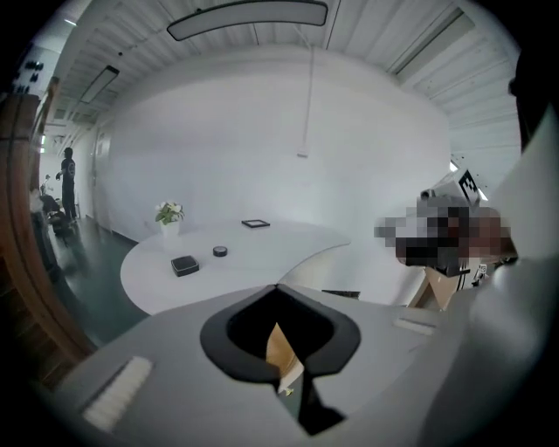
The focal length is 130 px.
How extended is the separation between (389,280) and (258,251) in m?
1.68

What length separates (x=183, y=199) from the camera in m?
1.17

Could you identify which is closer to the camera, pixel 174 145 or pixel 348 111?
pixel 348 111

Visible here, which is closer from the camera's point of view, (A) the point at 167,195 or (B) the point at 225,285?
(B) the point at 225,285

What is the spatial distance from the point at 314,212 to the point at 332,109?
954mm

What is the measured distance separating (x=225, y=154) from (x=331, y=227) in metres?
1.16

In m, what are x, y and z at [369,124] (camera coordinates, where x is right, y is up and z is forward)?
(0.856, 0.904, 0.909)

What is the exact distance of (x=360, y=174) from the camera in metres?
1.02

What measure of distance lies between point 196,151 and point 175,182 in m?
0.40

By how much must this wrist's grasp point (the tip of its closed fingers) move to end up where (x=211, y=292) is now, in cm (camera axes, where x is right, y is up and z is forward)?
(-15.9, -11.1, 15.2)

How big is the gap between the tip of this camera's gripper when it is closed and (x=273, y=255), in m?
0.39

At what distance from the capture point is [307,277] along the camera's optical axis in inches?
34.09

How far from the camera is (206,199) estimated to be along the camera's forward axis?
115.8cm

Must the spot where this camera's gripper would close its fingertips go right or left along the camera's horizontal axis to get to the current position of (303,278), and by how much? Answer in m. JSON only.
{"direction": "right", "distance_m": 0.174}

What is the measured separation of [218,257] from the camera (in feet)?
1.33

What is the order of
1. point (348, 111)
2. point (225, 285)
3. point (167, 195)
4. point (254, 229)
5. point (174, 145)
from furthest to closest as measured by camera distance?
1. point (167, 195)
2. point (174, 145)
3. point (348, 111)
4. point (254, 229)
5. point (225, 285)

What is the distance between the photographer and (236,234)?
2.101 ft

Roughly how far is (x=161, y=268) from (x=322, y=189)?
113.7cm

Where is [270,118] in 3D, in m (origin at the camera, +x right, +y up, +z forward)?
(-0.063, 0.890, 0.964)

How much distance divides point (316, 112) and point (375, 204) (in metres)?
0.99

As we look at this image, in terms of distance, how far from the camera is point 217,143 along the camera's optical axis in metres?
1.03

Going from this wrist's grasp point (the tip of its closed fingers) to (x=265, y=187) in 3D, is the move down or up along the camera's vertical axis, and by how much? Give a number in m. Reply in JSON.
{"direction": "up", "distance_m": 0.346}

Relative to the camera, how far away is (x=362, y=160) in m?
0.99

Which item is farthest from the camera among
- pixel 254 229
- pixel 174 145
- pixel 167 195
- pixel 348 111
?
pixel 167 195

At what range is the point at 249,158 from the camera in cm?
105.5

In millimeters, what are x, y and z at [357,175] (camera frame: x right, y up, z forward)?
(708, 412, 1027)

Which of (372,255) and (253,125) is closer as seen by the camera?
(253,125)
